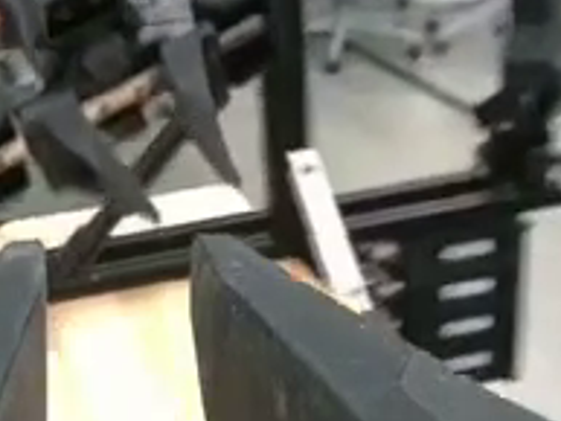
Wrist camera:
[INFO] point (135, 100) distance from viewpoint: 18.8in.
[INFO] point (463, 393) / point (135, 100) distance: 16.4in.
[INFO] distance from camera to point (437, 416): 2.8in.
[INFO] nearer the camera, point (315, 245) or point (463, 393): Point (463, 393).
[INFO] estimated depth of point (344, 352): 3.1in.
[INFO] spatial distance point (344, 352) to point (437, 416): 0.4in.
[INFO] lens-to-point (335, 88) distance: 151.7in.
